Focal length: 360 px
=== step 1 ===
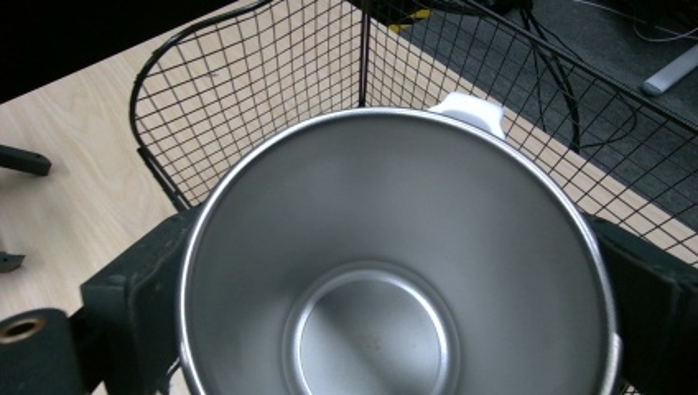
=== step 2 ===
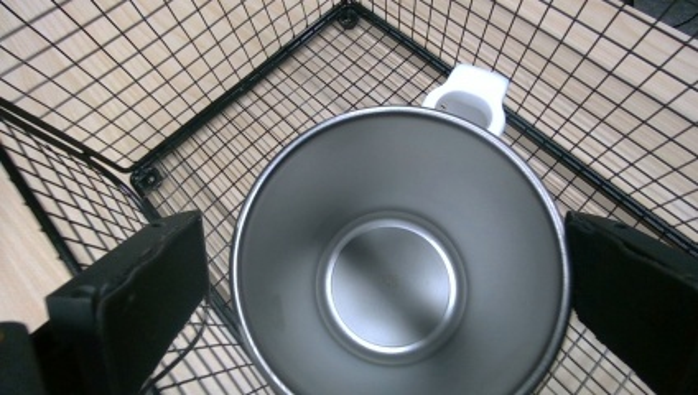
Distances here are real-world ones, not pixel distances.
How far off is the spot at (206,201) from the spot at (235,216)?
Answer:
approximately 2.1 centimeters
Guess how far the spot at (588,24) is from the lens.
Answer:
approximately 24.1 centimeters
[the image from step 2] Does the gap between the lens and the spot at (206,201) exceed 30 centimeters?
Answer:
nope
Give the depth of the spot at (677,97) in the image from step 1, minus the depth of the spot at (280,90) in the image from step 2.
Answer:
98.2 centimeters
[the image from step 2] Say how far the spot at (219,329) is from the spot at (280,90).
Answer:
approximately 15.7 centimeters
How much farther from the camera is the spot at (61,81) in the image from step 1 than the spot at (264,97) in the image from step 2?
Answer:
15.8 centimeters
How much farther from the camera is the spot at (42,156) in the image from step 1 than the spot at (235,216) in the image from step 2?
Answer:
10.8 centimeters
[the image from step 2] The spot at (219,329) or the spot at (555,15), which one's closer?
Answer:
the spot at (219,329)
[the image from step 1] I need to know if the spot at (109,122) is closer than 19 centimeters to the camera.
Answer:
nope
